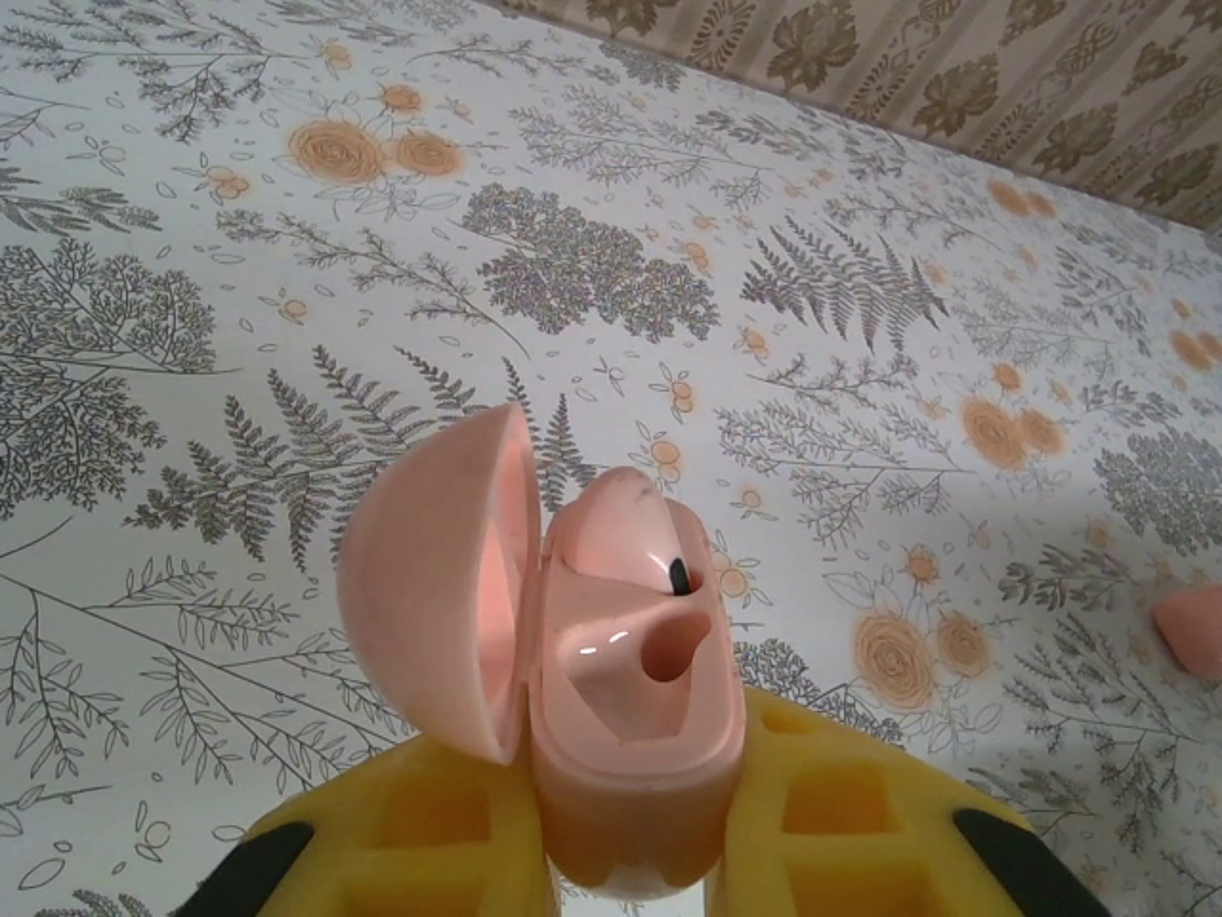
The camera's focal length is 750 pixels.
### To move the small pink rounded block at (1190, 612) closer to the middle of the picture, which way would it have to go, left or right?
left

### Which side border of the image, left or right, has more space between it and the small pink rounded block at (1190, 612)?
left

